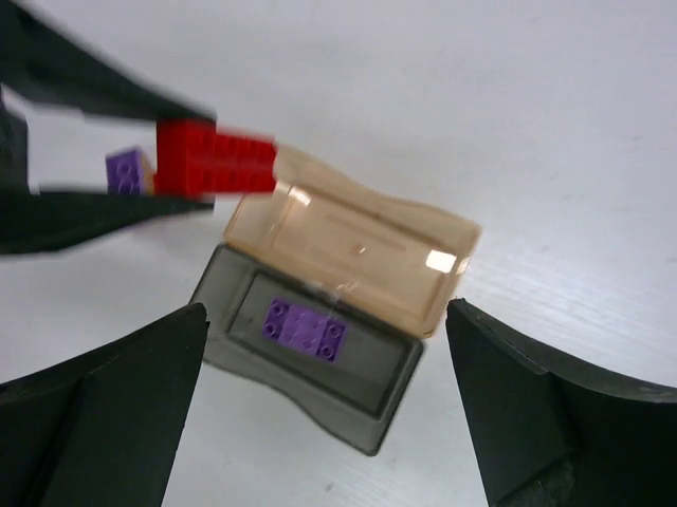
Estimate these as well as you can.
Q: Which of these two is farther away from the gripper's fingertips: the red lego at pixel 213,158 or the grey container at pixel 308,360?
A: grey container
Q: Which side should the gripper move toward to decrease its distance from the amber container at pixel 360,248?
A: right
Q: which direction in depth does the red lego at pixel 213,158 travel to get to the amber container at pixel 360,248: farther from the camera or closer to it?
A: farther
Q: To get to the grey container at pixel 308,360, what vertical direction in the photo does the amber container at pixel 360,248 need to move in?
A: down
